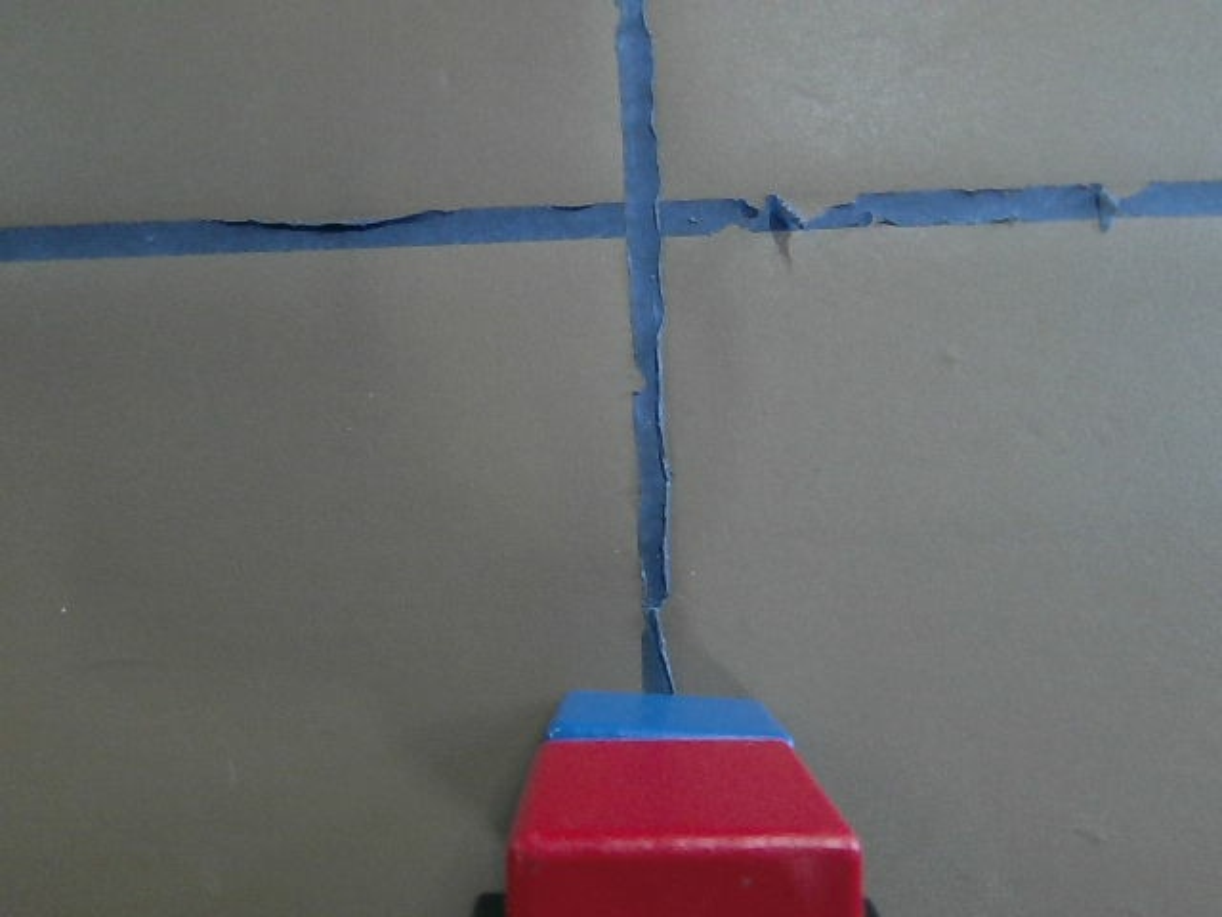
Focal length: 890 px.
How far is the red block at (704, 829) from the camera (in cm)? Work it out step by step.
Actual span ≈ 5.3 cm
Edge pixels: (514, 829), (852, 829)
Span in the image = 852 - 514 = 338 px
Distance = focal length * actual span / span in the image = 890 * 5.3 / 338 = 14.0 cm
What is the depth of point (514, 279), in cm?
24.2
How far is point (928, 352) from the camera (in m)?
0.239
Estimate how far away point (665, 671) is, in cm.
23.1
